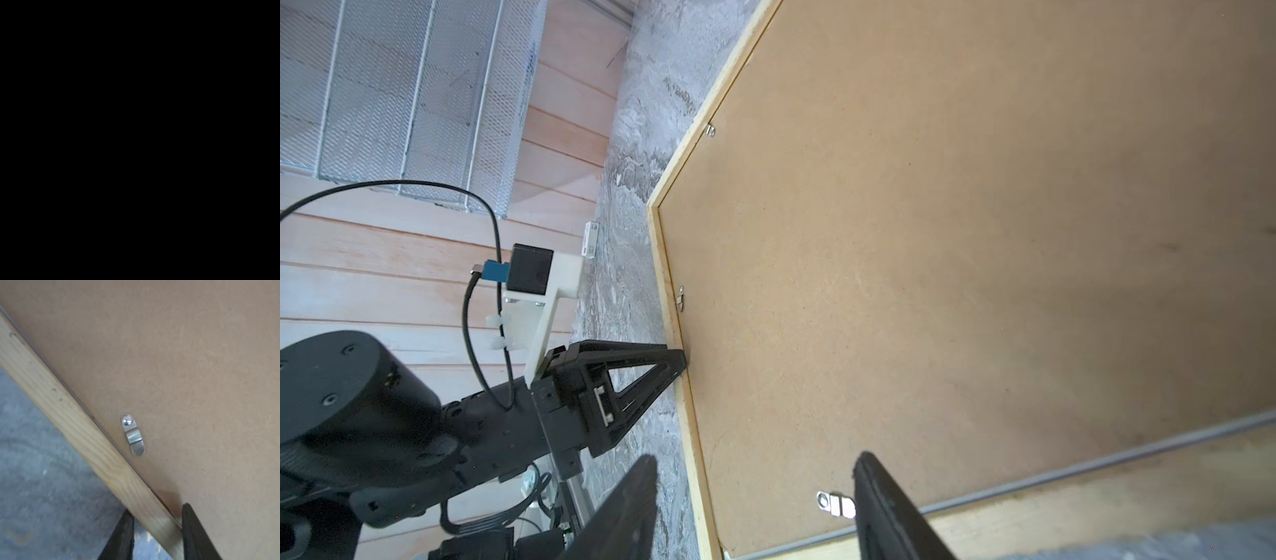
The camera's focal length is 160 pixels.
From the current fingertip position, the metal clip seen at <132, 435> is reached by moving 1.3 cm to the left, 4.0 cm up and 2.1 cm forward.
